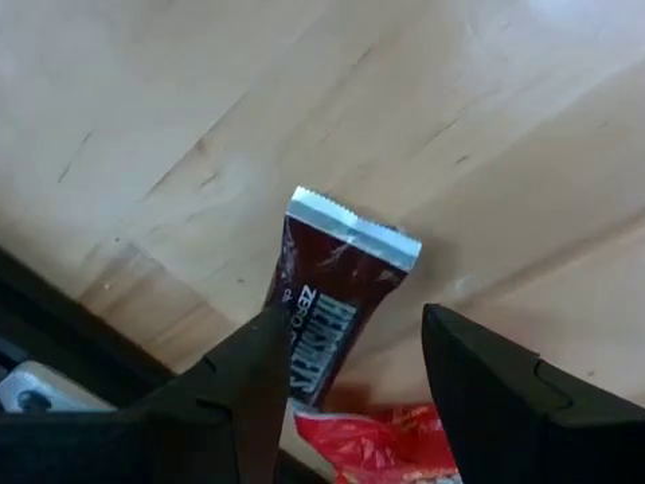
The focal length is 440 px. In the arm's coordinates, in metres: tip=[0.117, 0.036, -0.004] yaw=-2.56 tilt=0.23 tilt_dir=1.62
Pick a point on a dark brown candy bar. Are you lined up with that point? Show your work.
Dark brown candy bar: pixel (336, 303)
Where the gripper would land: (358, 322)
Gap right in the picture ≈ -0.005 m
Gap up in the picture ≈ 0.008 m
Picture right, in the arm's axes = (cos(yaw), sin(yaw)) = (cos(-2.56), sin(-2.56)) = (-0.836, -0.549)
Picture up, in the arm's axes = (-sin(yaw), cos(yaw)) = (0.549, -0.836)
Move = gap right * picture right + gap up * picture up = -0.005 * (-0.836, -0.549) + 0.008 * (0.549, -0.836) = (0.009, -0.004) m
New position = tip + move = (0.117, 0.036) + (0.009, -0.004) = (0.126, 0.032) m
Length of the move = sqrt(0.009^2 + (-0.004)^2) = 0.010 m
Lined up (within 0.02 m)? 0.010 < 0.02, so yes
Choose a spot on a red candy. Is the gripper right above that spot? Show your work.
Red candy: pixel (380, 437)
Where the gripper would land: (358, 322)
Gap right in the picture ≈ 0.008 m
Gap up in the picture ≈ -0.044 m
Picture right, in the arm's axes = (cos(yaw), sin(yaw)) = (cos(-2.56), sin(-2.56)) = (-0.836, -0.549)
Picture up, in the arm's axes = (-sin(yaw), cos(yaw)) = (0.549, -0.836)
Move = gap right * picture right + gap up * picture up = 0.008 * (-0.836, -0.549) + (-0.044) * (0.549, -0.836) = (-0.031, 0.032) m
New position = tip + move = (0.117, 0.036) + (-0.031, 0.032) = (0.086, 0.068) m
Length of the move = sqrt((-0.031)^2 + 0.032^2) = 0.045 m
Lined up (within 0.02 m)? 0.045 >= 0.02, so no
